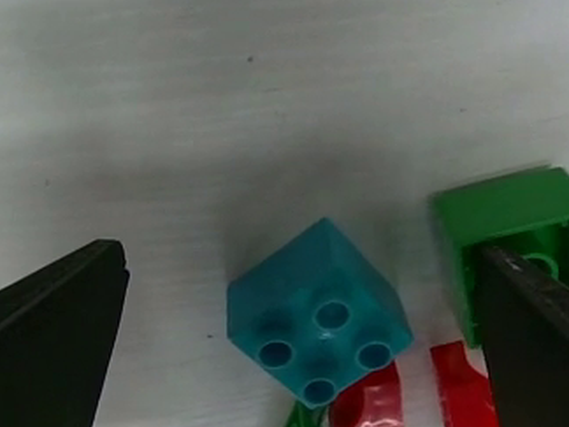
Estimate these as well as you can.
depth from camera for pixel (462, 183)
(1) 32 cm
(2) 16 cm
2
Give an estimate of the distance between pixel (331, 104) and the teal brick near (318, 310).
(1) 9 cm
(2) 5 cm
(3) 2 cm
(4) 18 cm
2
For this photo, is pixel (37, 329) or the green brick near (518, 238) closer to the camera?
(1) the green brick near (518, 238)
(2) pixel (37, 329)
2
is the camera less than 9 cm away from pixel (394, 197)
(1) No
(2) Yes
1
